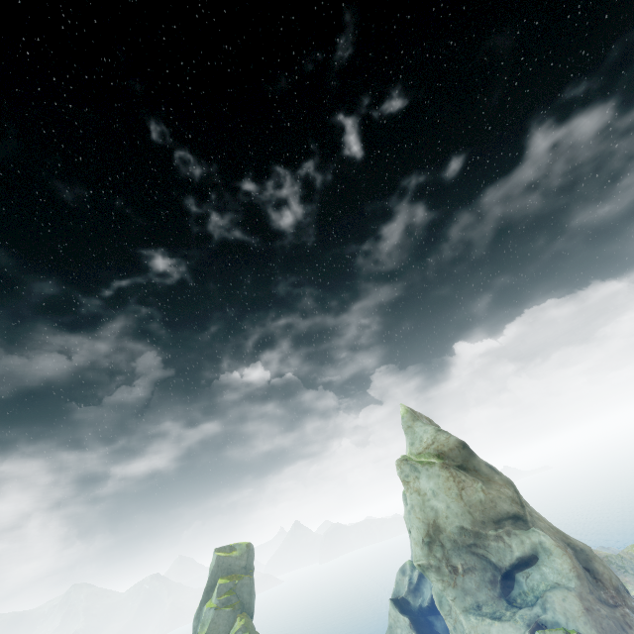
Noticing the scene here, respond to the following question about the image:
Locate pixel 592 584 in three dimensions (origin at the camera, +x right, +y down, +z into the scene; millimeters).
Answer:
(23580, 22903, 27094)

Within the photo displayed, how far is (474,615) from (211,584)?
135 ft

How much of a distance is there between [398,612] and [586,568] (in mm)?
26619

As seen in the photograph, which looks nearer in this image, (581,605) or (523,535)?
(581,605)

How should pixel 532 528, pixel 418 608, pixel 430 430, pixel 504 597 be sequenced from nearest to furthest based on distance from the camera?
pixel 504 597 < pixel 532 528 < pixel 430 430 < pixel 418 608

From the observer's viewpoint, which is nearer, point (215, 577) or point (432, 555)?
point (432, 555)

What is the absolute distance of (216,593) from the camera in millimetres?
48500

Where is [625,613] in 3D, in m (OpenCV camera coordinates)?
(24.29, 23.35, 24.95)

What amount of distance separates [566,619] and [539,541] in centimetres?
578

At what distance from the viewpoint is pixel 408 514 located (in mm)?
35344

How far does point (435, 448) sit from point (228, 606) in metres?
39.9

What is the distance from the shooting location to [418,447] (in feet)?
130

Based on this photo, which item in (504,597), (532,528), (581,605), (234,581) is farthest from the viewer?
(234,581)

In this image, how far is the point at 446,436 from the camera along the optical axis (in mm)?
38875

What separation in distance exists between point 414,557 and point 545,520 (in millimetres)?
13901

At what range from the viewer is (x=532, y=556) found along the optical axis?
1157 inches

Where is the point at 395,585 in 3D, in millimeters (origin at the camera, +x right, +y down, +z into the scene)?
(12018, 41043, 48375)

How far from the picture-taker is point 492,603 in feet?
94.0

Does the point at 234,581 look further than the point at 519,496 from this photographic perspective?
Yes

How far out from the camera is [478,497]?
33.4 m

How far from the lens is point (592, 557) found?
29281 mm

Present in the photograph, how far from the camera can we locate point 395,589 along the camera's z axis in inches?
1896

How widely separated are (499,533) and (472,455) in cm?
802
